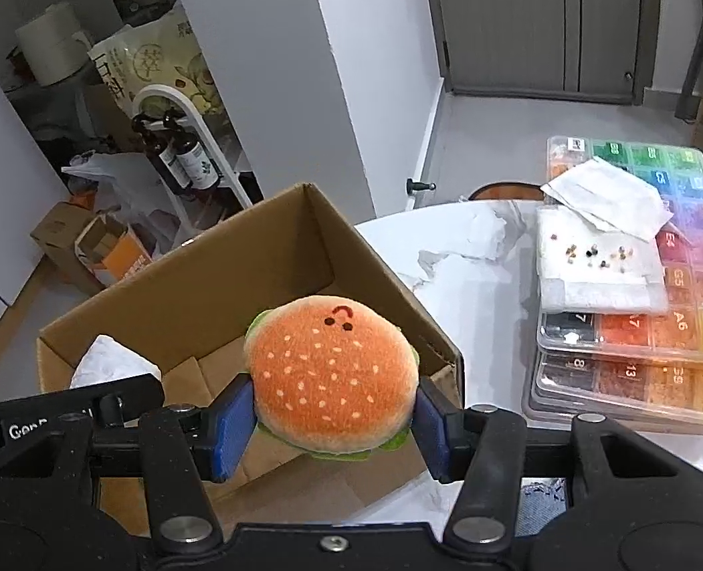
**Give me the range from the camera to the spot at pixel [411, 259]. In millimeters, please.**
approx. 382 millimeters

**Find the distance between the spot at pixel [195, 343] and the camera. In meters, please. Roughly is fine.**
approx. 0.34 meters

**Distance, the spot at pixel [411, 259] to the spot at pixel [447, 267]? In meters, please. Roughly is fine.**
approx. 0.03 meters

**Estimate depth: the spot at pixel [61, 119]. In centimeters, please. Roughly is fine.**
approx. 149 centimeters

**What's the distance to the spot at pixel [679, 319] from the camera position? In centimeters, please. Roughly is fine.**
approx. 23 centimeters

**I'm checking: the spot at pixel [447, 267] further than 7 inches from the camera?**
yes

